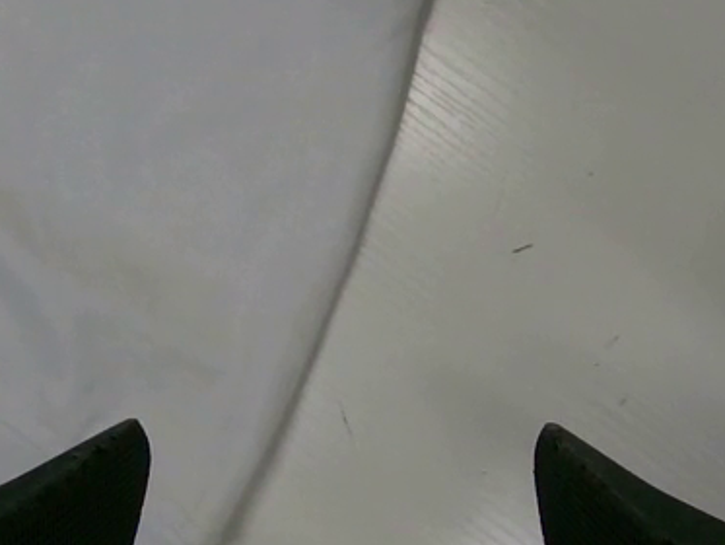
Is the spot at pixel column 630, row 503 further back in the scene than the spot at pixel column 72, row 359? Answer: no
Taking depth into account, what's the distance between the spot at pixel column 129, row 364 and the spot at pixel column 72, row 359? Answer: Roughly 2.8 cm in a straight line.
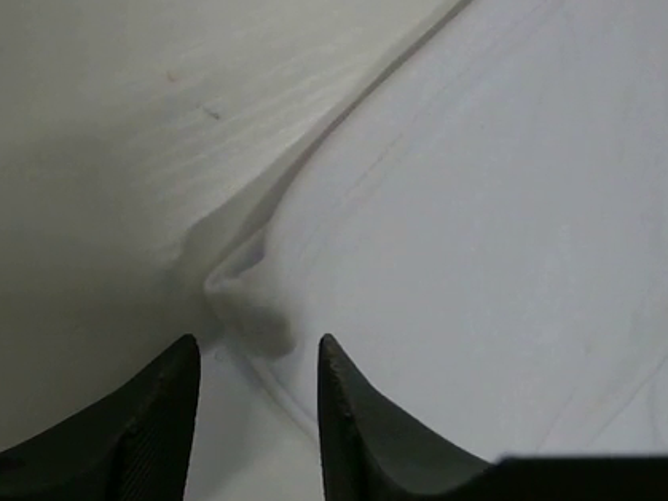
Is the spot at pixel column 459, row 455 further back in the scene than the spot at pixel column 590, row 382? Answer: no
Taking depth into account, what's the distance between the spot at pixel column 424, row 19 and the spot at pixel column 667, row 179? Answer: Roughly 16.4 cm in a straight line.
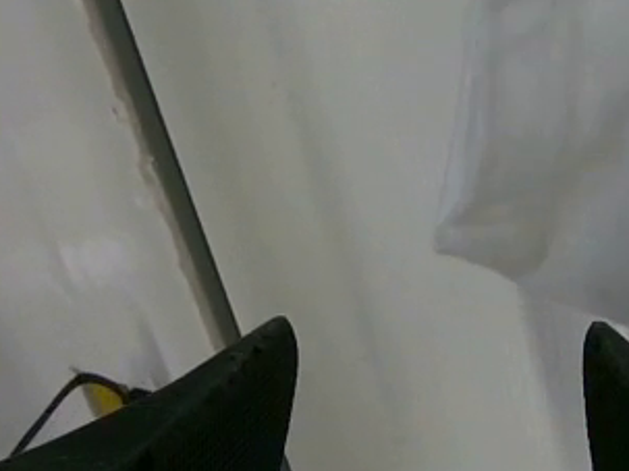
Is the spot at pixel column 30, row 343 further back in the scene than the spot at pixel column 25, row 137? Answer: yes
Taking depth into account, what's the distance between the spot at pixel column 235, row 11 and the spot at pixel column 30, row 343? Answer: Roughly 27.0 cm in a straight line.
